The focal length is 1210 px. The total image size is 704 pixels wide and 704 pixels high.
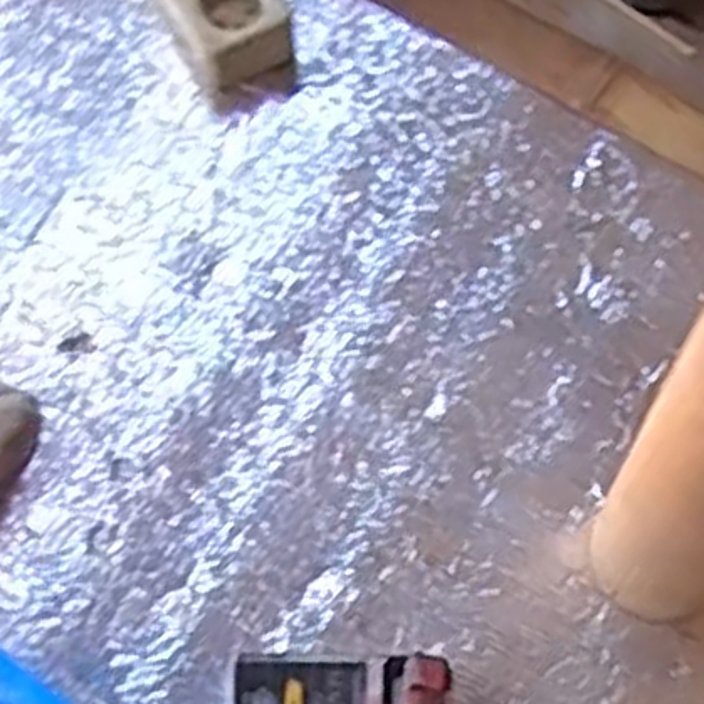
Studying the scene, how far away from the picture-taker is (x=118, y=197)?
66.8 centimetres

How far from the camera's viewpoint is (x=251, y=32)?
2.186ft

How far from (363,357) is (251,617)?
0.148 m

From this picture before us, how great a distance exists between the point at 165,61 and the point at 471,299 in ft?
0.732

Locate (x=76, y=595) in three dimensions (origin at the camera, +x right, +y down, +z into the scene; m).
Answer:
(-0.132, 0.117, 0.583)

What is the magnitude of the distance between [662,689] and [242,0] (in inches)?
16.83

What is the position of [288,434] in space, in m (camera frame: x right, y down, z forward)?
(-0.033, 0.042, 0.623)

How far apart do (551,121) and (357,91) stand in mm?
113

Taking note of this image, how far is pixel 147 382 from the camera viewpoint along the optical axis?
0.626 meters

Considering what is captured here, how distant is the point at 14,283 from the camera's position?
640 millimetres

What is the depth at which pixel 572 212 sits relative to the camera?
678 millimetres

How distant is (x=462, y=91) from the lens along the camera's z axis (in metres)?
0.701

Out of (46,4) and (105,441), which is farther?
(46,4)

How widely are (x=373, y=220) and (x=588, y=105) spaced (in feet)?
0.477

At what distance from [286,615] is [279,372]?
4.99 inches

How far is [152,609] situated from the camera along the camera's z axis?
58.6cm

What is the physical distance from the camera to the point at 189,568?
0.594m

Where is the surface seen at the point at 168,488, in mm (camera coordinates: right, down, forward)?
(-91, 68, 607)

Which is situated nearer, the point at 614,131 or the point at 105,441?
the point at 105,441

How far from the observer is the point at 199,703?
1.865 ft
